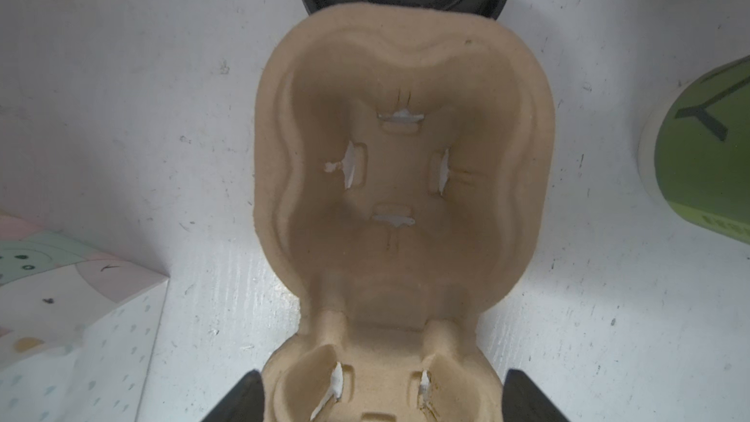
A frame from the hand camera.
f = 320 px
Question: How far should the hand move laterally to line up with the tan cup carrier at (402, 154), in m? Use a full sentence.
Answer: Relative to the jaws, the side-to-side position of the tan cup carrier at (402, 154) is 0.016 m to the right.

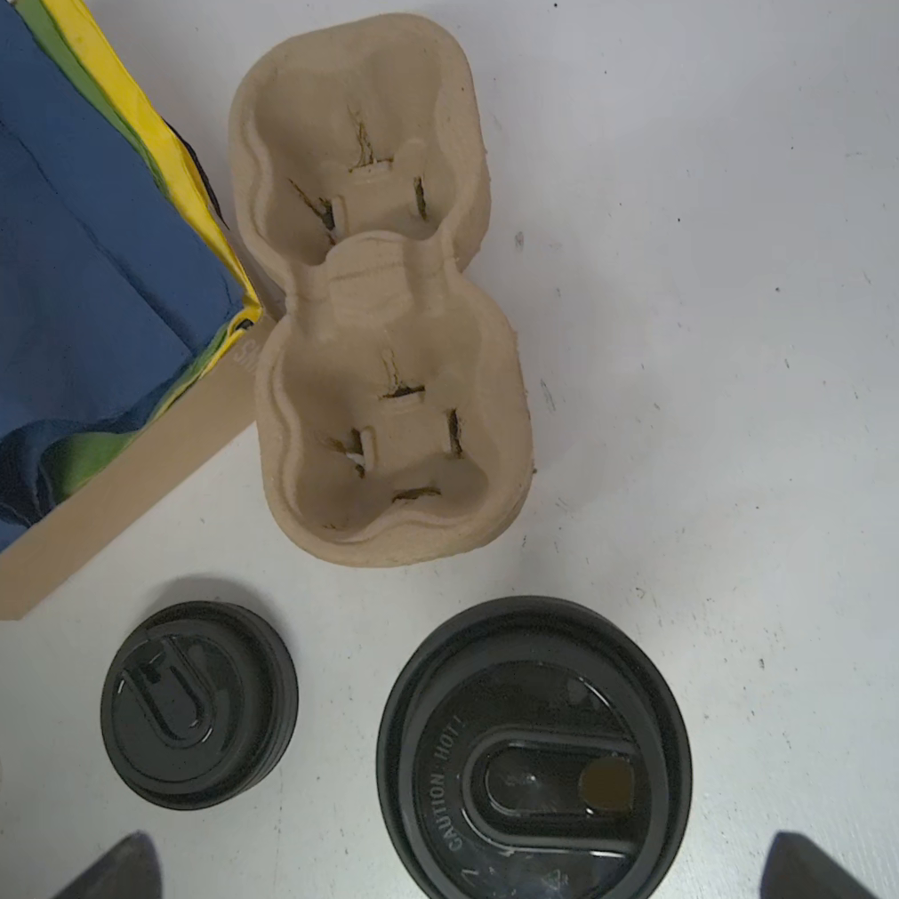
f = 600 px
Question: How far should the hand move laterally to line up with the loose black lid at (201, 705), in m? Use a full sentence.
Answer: Relative to the jaws, the side-to-side position of the loose black lid at (201, 705) is 0.101 m to the left.

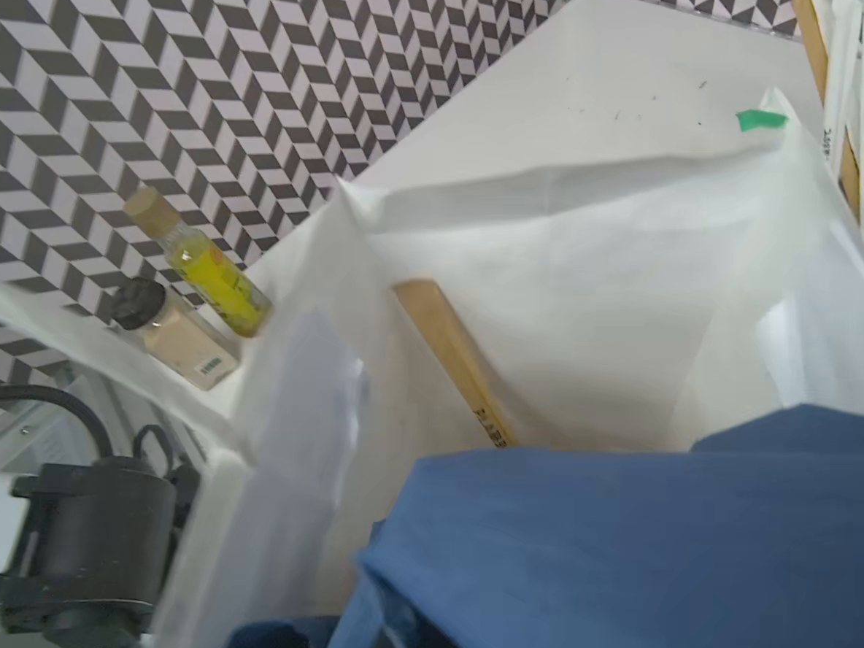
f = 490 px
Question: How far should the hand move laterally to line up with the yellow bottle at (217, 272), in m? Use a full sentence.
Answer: Relative to the jaws, the side-to-side position of the yellow bottle at (217, 272) is 0.192 m to the left.

